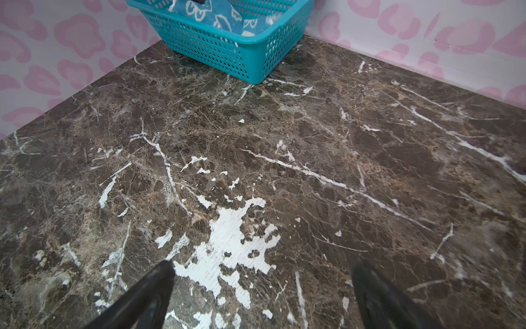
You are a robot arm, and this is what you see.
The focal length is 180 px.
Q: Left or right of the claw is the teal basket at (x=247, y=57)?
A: left
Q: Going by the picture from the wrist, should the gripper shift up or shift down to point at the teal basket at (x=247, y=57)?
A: up
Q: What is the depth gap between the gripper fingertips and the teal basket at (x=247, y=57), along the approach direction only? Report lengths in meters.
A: 0.294 m
